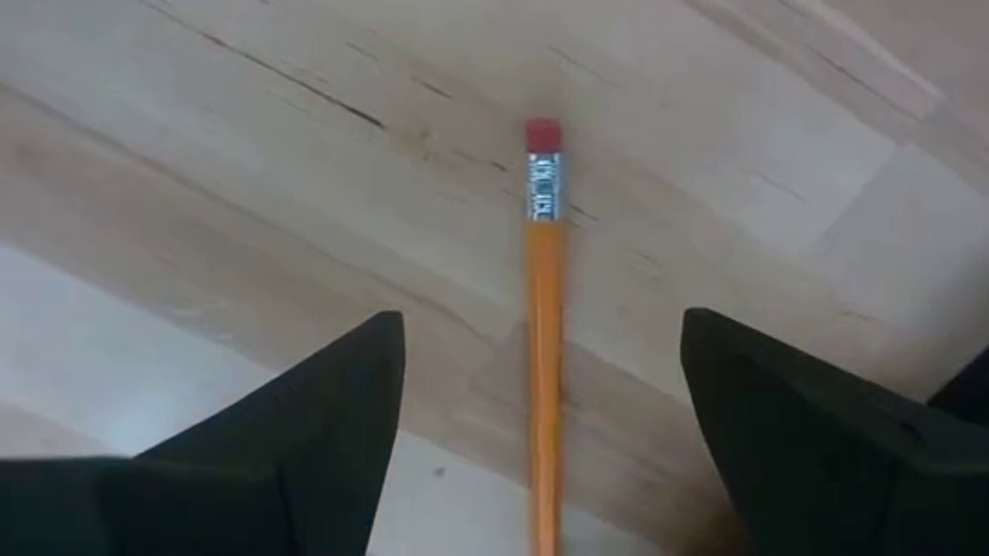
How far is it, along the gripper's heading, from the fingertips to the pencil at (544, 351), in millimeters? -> Approximately 25 mm.
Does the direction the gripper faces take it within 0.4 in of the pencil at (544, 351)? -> No
